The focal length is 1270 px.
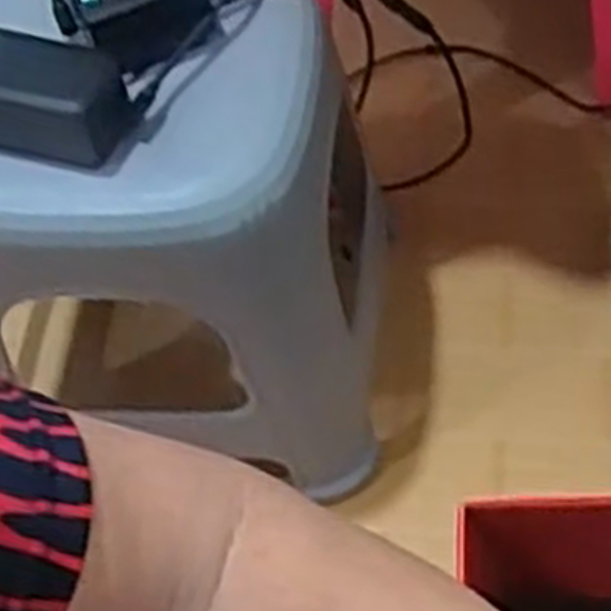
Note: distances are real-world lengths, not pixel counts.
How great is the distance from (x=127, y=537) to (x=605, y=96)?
0.98 meters

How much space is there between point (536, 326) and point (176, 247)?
37.2cm

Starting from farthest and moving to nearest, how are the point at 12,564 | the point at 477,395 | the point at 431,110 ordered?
the point at 431,110 → the point at 477,395 → the point at 12,564

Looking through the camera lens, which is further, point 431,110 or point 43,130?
point 431,110

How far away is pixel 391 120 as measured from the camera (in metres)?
1.22

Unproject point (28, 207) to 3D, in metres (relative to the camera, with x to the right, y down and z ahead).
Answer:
(-0.168, -0.059, 0.805)

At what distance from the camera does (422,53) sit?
1.23 metres

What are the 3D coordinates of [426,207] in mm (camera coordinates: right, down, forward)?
(113, -91, 1185)

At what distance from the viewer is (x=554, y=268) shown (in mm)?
1090

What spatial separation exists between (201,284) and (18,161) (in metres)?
0.13

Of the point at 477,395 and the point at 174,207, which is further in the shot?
the point at 477,395

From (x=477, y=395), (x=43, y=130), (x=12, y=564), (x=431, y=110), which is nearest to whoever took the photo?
(x=12, y=564)

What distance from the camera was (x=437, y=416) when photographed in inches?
41.50

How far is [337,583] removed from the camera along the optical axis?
1.051 ft

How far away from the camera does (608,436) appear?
101.6cm

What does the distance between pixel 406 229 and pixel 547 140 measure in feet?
0.57

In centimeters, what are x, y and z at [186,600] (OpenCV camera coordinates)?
(-2.9, 7.3, 31.5)

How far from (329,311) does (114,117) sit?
186mm

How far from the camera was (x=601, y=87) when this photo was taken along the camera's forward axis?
1.18 meters

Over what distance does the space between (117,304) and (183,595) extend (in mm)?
522

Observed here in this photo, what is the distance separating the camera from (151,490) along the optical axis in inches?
12.68

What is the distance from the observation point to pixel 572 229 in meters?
1.14
